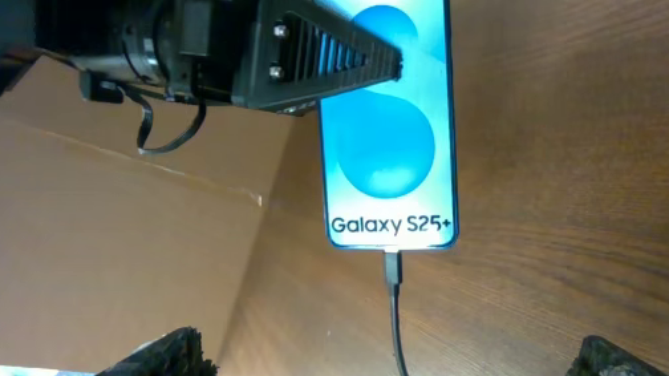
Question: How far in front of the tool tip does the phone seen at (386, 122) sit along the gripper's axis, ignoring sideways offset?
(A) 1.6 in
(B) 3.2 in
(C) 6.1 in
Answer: C

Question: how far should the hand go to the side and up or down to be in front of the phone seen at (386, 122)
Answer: Left 0.2 in, up 0.4 in

